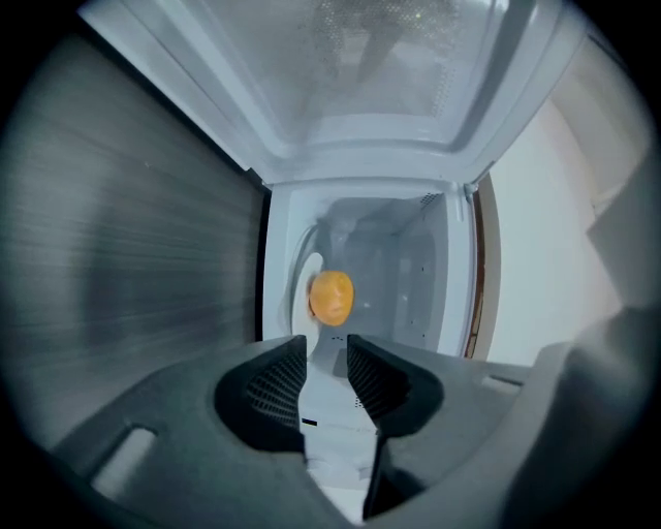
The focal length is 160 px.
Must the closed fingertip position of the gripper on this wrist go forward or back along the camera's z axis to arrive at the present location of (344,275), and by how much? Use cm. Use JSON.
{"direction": "forward", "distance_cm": 9.9}

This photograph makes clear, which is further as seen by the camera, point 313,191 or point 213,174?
point 313,191

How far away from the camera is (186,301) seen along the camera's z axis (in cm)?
10.0

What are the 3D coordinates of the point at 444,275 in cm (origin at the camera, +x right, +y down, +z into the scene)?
(12.2, 1.4, 14.5)

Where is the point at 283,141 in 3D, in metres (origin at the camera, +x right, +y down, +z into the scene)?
(-0.041, -0.105, 0.113)

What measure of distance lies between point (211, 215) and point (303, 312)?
0.156 meters

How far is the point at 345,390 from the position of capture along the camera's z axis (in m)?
0.204

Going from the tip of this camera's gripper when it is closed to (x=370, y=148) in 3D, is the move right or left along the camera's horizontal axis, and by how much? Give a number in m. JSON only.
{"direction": "right", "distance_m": 0.026}

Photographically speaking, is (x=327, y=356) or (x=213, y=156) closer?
(x=213, y=156)

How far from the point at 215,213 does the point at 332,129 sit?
12.7 cm

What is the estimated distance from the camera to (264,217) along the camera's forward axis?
0.644 ft

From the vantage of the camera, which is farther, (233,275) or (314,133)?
(233,275)

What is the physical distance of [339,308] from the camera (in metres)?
0.197

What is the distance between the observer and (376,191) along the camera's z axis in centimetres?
16.7

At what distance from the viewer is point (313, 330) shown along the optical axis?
0.758 feet

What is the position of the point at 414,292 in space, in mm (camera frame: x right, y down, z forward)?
(167, 61, 285)

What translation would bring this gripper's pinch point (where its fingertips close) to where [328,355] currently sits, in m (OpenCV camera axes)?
(-0.011, 0.141, 0.185)

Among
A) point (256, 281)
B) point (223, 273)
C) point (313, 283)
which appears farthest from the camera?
point (313, 283)

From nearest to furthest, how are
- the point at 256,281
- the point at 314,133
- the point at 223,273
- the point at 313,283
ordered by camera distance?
the point at 314,133, the point at 223,273, the point at 256,281, the point at 313,283

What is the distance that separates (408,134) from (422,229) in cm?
15.4

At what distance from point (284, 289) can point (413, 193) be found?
0.183 metres

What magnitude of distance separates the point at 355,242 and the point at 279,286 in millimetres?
275

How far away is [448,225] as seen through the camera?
139mm

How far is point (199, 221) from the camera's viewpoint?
0.111 m

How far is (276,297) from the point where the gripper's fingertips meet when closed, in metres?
0.094

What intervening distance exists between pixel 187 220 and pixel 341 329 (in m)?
0.394

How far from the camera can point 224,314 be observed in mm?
140
